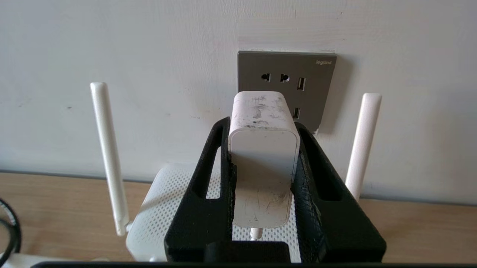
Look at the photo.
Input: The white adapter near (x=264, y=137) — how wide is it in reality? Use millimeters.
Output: I'd say 27 mm.
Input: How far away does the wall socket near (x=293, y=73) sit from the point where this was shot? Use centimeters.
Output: Around 23 cm.
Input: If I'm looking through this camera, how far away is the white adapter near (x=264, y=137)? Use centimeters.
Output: It's roughly 9 cm from the lens.
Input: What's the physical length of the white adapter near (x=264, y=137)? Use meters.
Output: Approximately 0.07 m.
